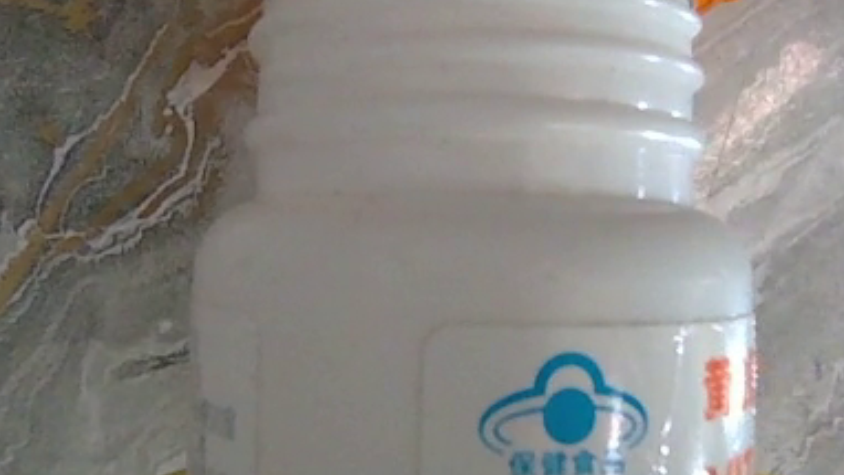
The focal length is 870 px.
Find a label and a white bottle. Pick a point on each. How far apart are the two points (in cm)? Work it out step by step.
Label: at (586, 449), depth ~ 5.4 cm
White bottle: at (473, 354), depth ~ 5.3 cm
Offset across the image ~ 0.9 cm
Depth offset = 5.4 - 5.3 = 0.1 cm
Straight-line distance = sqrt(offset across the image**2 + depth offset**2) = sqrt(0.9**2 + 0.1**2) = 0.9 cm
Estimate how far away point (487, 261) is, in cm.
5.4
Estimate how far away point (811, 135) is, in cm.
12.6
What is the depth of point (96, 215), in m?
0.108
